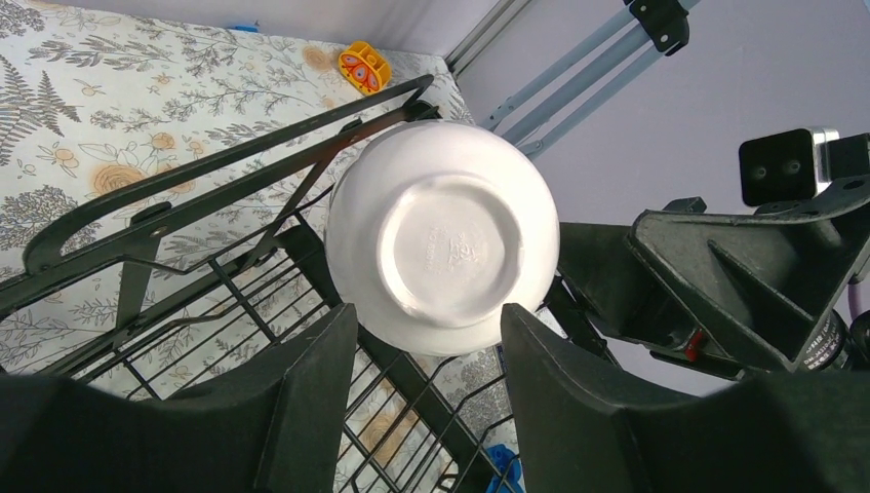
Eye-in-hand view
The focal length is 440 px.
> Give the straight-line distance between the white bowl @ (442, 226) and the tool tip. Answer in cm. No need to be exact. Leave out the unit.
4
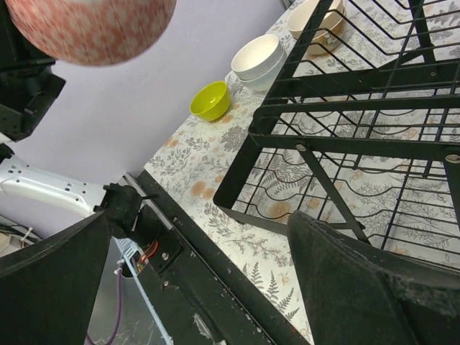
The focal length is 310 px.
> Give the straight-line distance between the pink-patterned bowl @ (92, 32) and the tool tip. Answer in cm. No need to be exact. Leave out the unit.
12
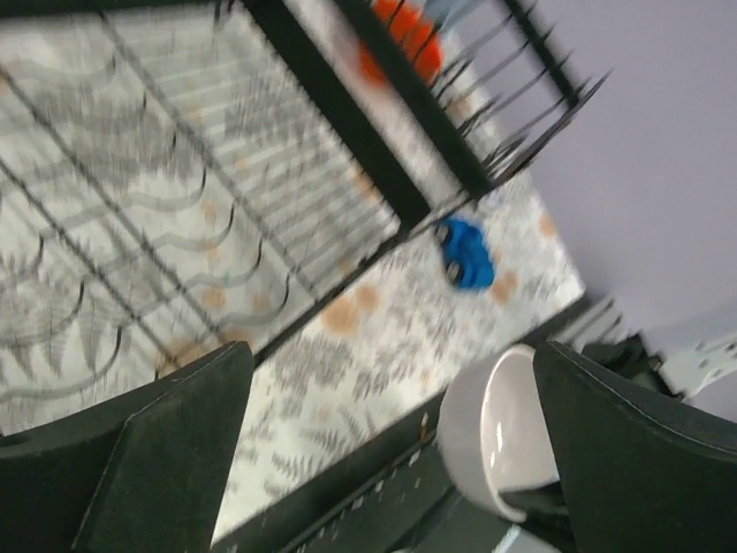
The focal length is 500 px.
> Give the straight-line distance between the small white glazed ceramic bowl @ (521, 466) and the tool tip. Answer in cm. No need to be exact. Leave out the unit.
26
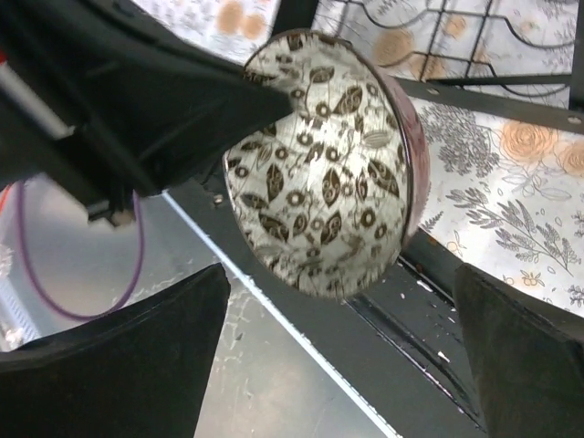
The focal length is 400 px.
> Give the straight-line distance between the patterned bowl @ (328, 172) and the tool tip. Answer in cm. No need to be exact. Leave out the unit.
9
